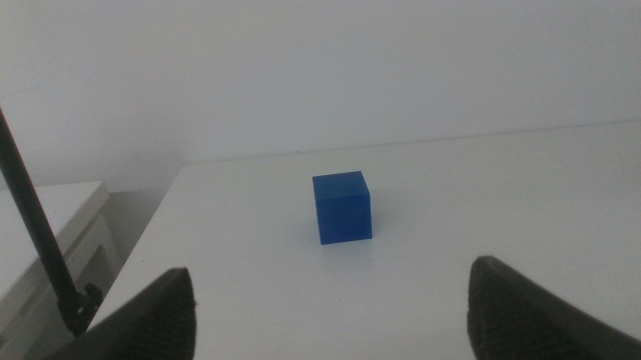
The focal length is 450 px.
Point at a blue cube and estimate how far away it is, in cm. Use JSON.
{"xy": [342, 207], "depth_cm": 41.8}
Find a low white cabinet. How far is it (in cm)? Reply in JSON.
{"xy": [60, 225], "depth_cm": 52.3}
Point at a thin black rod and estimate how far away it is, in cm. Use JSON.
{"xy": [36, 225], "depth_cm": 40.8}
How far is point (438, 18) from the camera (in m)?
0.570
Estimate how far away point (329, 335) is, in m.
0.342
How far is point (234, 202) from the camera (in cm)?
53.8
